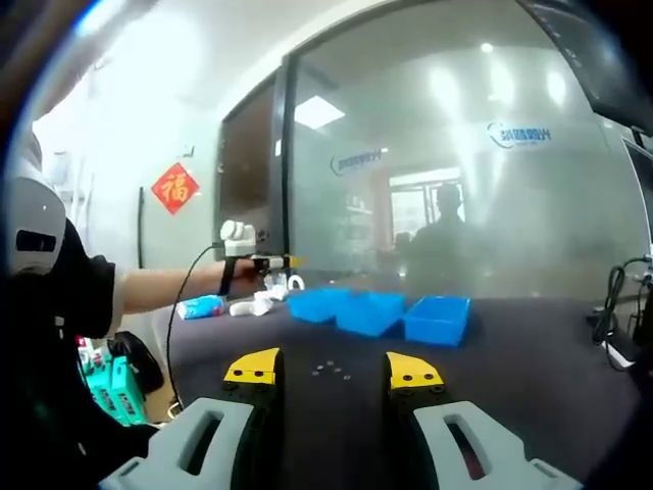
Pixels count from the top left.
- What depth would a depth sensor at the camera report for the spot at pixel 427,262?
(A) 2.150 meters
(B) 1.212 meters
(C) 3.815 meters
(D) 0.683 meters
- (D)
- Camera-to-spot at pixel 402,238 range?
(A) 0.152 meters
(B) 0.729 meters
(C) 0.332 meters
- (B)
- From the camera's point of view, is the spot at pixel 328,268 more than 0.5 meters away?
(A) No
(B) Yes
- (B)
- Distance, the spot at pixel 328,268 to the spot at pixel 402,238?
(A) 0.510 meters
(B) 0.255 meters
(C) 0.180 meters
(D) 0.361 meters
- (D)
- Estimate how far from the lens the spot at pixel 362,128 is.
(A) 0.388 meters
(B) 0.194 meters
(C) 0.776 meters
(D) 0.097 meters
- (C)
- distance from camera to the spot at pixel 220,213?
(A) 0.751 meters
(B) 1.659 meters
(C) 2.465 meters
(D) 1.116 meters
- (B)
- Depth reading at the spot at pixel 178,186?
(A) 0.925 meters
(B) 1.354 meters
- (B)
